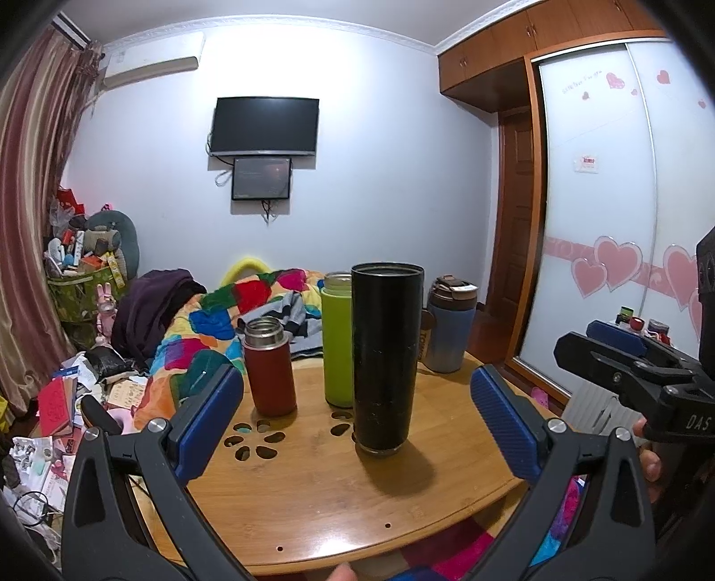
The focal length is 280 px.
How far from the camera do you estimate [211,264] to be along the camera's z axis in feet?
5.74

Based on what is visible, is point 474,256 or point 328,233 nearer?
point 328,233

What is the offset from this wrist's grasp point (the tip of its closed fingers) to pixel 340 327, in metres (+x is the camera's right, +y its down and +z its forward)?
(-0.021, 0.010, 0.195)

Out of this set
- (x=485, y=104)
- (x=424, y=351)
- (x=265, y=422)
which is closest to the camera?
(x=265, y=422)

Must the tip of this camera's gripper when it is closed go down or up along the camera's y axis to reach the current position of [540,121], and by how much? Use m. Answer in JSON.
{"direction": "up", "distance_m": 1.004}

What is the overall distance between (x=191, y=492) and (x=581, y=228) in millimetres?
1662

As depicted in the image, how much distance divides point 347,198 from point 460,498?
1.96 m

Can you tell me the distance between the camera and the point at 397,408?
0.24 meters

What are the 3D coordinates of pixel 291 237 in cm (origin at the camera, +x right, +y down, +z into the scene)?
(-47.2, -36.6, 189.5)

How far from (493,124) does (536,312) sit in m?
1.98

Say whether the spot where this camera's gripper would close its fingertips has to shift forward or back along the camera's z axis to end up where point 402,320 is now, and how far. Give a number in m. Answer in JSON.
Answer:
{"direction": "forward", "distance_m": 0.089}

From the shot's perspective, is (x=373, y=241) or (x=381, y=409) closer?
(x=381, y=409)

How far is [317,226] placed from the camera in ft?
6.34

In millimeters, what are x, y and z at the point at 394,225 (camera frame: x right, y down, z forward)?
(288, -509, 2118)

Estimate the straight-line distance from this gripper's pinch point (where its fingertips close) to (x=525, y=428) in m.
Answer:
0.08

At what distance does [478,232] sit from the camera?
7.959 feet

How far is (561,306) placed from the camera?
120.2 cm

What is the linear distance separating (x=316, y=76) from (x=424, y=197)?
1.32 meters

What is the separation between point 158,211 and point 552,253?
252.4 centimetres

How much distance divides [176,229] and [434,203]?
2.03 metres

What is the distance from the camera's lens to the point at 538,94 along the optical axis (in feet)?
3.43

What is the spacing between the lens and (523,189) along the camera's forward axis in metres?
2.00

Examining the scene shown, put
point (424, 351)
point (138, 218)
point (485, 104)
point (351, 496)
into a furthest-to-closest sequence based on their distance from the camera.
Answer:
point (485, 104) > point (138, 218) > point (424, 351) > point (351, 496)

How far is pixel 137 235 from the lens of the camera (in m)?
1.47

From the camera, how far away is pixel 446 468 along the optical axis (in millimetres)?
243

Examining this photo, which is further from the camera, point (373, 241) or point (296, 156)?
point (373, 241)

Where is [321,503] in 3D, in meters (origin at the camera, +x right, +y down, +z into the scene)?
(-0.035, 0.205, 0.203)
